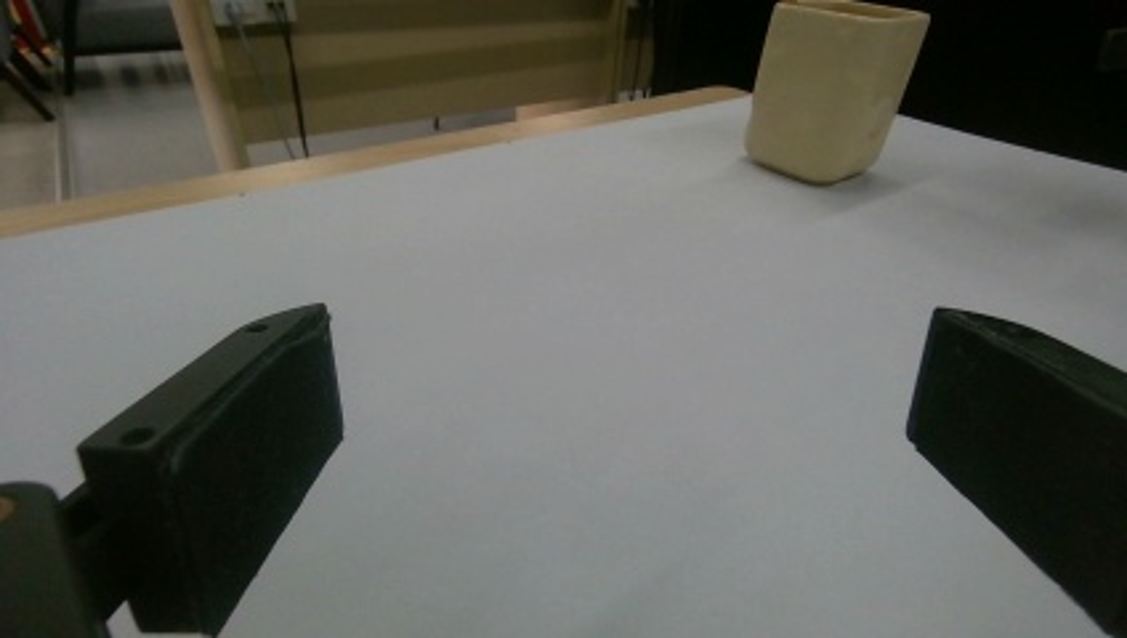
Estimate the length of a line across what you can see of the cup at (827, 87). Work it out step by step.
Actual size ≈ 10.1 cm
Endpoints: (757, 70), (899, 105)
Size in pixels = √((899 - 757)² + (105 - 70)²) = 146 px
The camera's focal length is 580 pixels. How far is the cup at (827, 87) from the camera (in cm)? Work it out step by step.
Distance = focal length × actual size / size in pixels = 580 × 10.1 / 146 = 40.1 cm
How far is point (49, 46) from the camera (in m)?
2.96
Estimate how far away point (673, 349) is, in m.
0.26
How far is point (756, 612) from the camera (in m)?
0.16
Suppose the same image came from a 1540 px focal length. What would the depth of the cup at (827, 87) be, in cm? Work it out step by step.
Distance = focal length × actual size / size in pixels = 1540 × 10.1 / 146 = 106.5 cm
